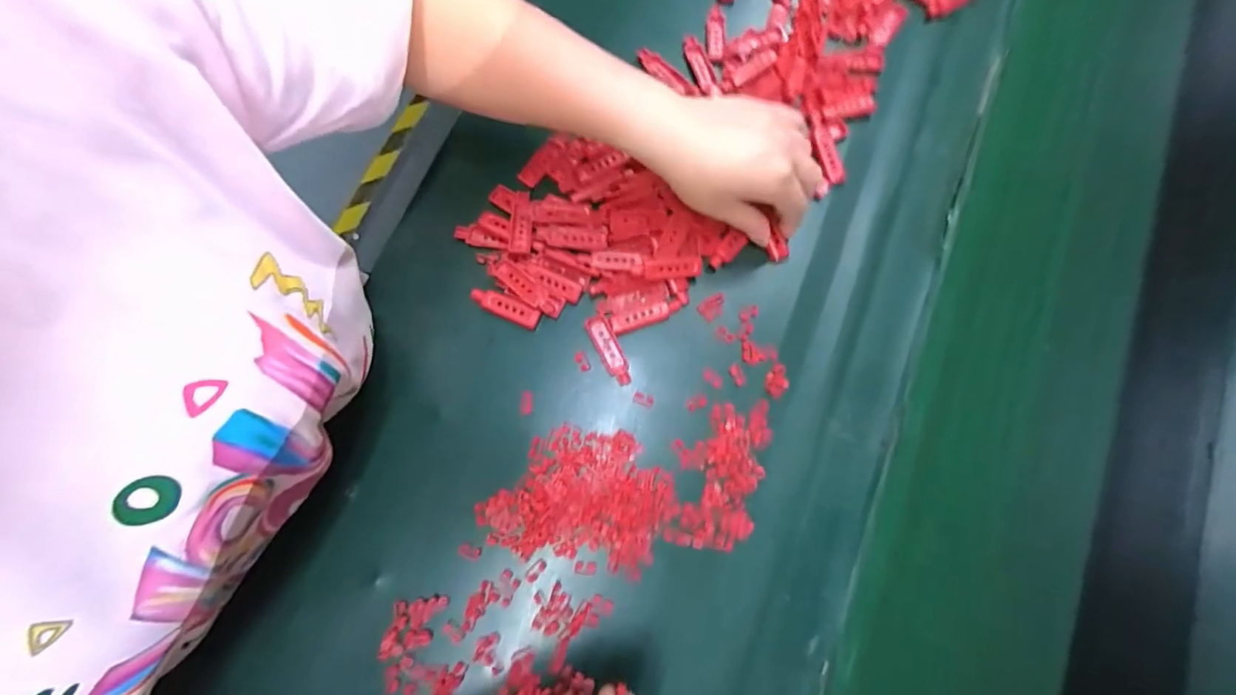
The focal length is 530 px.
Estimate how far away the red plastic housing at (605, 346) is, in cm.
39.2
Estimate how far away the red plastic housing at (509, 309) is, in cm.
39.7
